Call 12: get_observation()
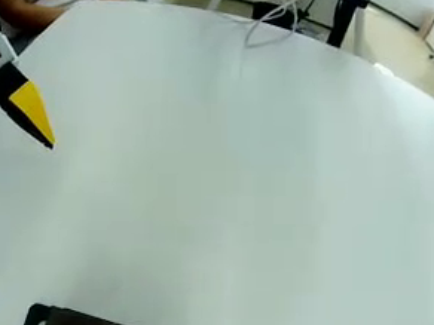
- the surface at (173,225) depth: 24.6 cm.
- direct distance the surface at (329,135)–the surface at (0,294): 37.0 cm.
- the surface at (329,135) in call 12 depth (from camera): 36.1 cm.
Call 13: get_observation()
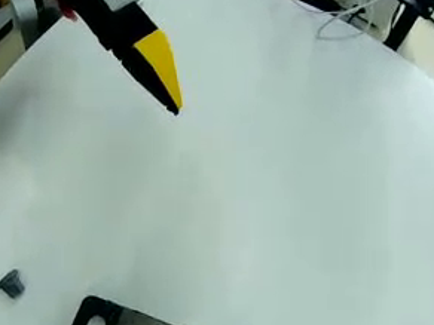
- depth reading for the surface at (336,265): 22.8 cm.
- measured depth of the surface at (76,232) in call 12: 22.6 cm.
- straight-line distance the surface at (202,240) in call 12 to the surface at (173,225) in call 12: 2.6 cm.
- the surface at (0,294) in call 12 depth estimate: 17.9 cm.
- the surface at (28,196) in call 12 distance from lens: 23.7 cm.
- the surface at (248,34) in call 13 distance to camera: 37.1 cm.
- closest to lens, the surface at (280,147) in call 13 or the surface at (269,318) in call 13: The surface at (269,318) in call 13.
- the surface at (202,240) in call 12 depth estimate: 24.4 cm.
